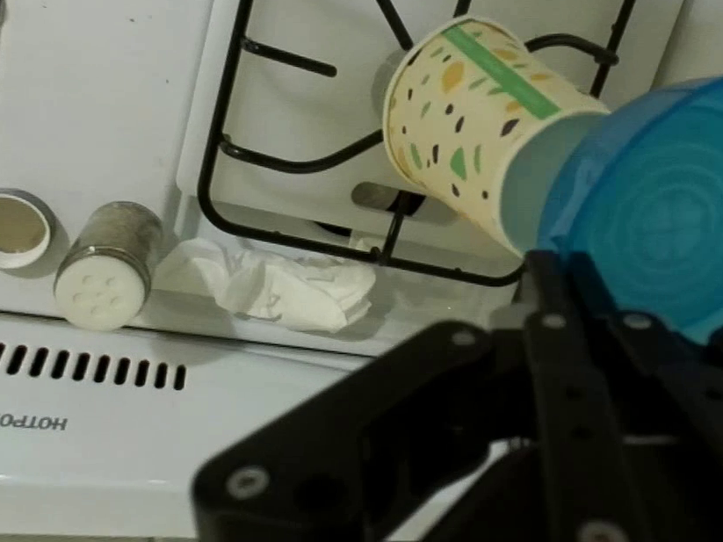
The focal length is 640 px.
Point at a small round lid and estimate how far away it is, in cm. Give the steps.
Pixel: (99, 285)
Endpoints: (81, 328), (116, 258)
Apparent size = √((116 − 81)² + (328 − 258)²) = 78 px
Physical size ≈ 3.9 cm
Distance = focal length × physical size / apparent size = 640 × 3.9 / 78 = 32.0 cm
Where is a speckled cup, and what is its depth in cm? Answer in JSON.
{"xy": [489, 119], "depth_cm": 23.9}
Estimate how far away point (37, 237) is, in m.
0.374
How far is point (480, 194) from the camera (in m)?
0.236
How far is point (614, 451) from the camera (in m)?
0.084
